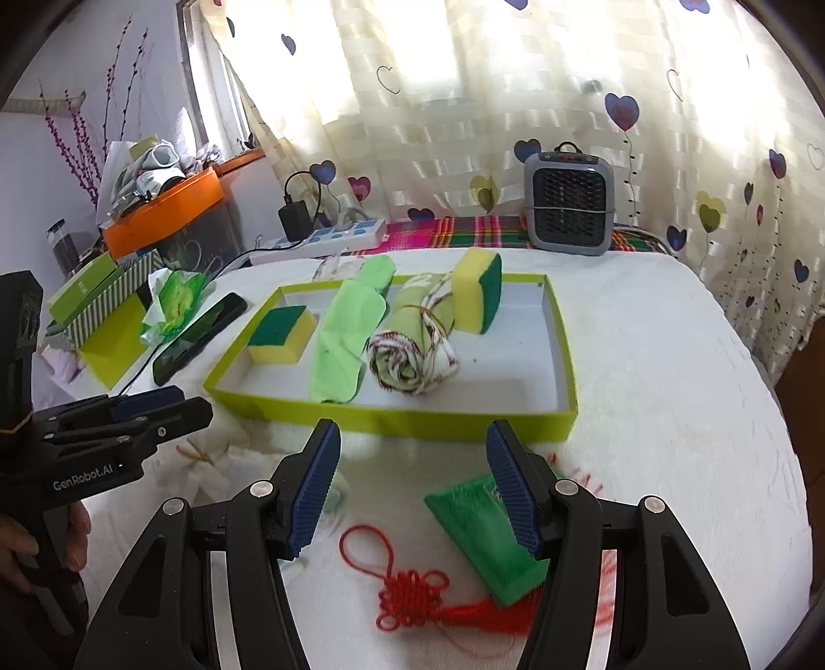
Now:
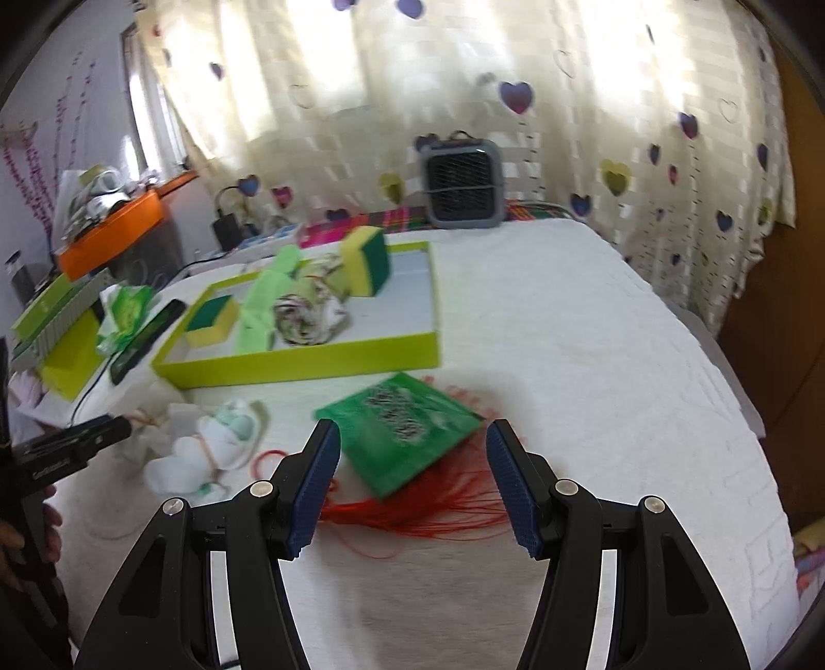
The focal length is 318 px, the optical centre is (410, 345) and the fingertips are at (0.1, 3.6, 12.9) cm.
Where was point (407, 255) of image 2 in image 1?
[520, 287]
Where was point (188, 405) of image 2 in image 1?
[252, 453]
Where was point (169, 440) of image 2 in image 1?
[226, 486]
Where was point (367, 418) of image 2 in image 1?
[492, 514]
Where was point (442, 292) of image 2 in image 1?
[570, 350]
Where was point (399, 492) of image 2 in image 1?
[521, 601]
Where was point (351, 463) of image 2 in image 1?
[471, 564]
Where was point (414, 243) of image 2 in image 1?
[531, 274]
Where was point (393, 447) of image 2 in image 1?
[519, 552]
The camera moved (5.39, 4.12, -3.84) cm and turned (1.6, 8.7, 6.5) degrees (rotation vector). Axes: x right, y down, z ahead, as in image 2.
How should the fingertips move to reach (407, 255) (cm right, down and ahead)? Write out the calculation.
Match in image 1: (520, 287)
Lens distortion: too large to triangulate
Depth by eye ≈ 32.1 cm
Right of the camera ≈ -0.3 cm
Down from the camera ≈ -9.4 cm
Offset = (right, down, depth) - fingertips = (-0.3, -9.4, 32.1) - (0.1, 3.6, 12.9) = (-0.4, -13.0, 19.2) cm
Between the fingers? no
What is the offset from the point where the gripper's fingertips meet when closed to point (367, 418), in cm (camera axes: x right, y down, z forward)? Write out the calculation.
Match in image 1: (492, 514)
Lens distortion: too large to triangulate
Depth by eye ≈ 17.8 cm
Right of the camera = (x - centre x) * depth / focal length = (367 - 410) * 17.8 / 318 = -2.4 cm
Down from the camera = (y - centre y) * depth / focal length = (418 - 345) * 17.8 / 318 = 4.1 cm
Offset = (right, down, depth) - fingertips = (-2.4, 4.1, 17.8) - (0.1, 3.6, 12.9) = (-2.5, 0.5, 4.9) cm
Between the fingers? no
